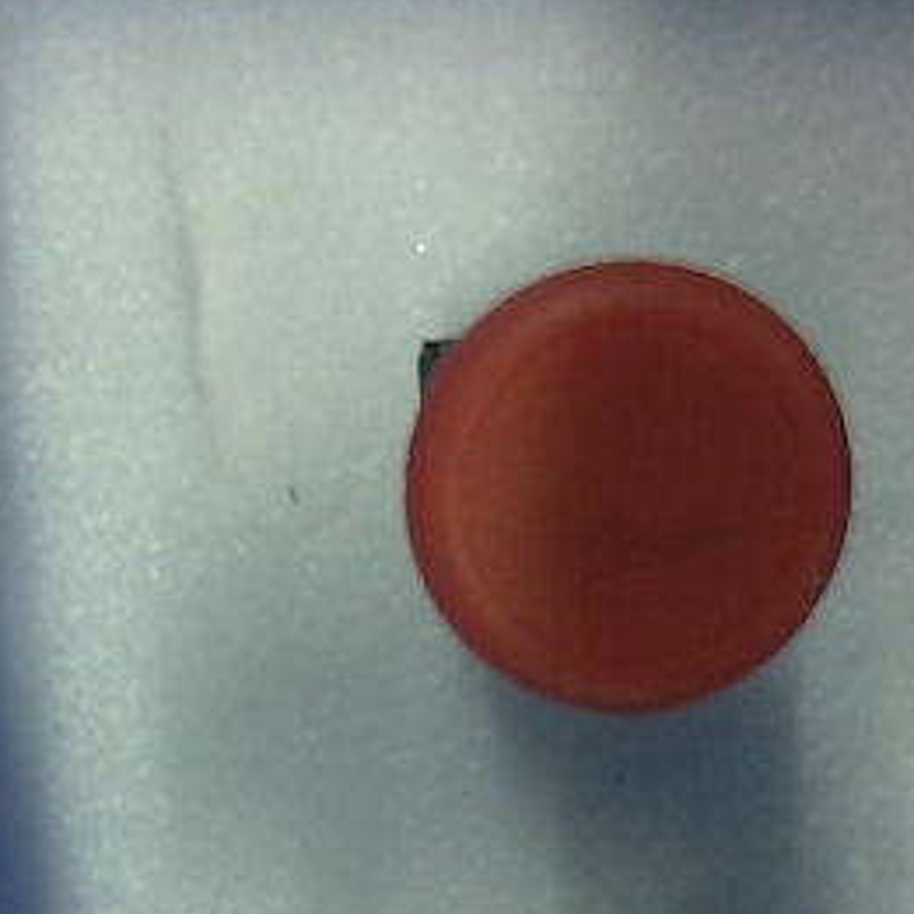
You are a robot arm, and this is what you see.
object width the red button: 3.7 cm
